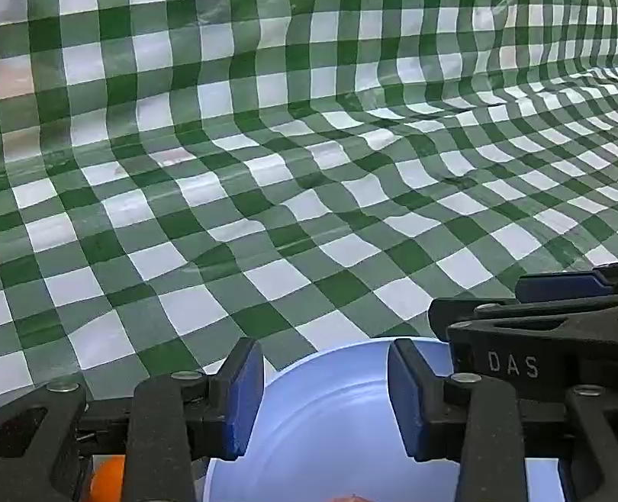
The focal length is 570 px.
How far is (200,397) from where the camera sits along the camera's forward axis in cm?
10.1

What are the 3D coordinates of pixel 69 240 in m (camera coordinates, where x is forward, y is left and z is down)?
(0.373, 0.168, -0.005)

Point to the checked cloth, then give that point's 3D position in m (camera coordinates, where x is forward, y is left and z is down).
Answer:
[268,87], at (0.540, 0.040, -0.160)

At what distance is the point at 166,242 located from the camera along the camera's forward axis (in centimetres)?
39.0

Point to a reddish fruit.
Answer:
(352, 500)

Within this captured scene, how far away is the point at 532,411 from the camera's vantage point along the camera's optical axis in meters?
0.094

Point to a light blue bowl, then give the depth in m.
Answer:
(329, 430), 0.275 m

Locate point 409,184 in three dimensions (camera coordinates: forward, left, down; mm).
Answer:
(486, -87, -58)

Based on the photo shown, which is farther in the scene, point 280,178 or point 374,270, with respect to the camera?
point 280,178

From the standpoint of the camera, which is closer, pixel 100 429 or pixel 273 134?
pixel 100 429

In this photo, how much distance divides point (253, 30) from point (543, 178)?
32.0cm

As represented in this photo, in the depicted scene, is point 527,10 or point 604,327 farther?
point 527,10

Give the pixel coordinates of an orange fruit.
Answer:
(108, 487)

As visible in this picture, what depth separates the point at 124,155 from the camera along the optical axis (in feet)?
1.529

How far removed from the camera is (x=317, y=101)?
0.577 meters

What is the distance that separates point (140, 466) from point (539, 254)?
1.330ft

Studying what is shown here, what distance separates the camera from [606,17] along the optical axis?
83.6cm

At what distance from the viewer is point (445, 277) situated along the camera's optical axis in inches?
15.36

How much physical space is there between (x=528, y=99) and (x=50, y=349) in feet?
2.004

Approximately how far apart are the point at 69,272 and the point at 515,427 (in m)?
0.331

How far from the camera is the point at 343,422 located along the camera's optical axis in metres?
0.281
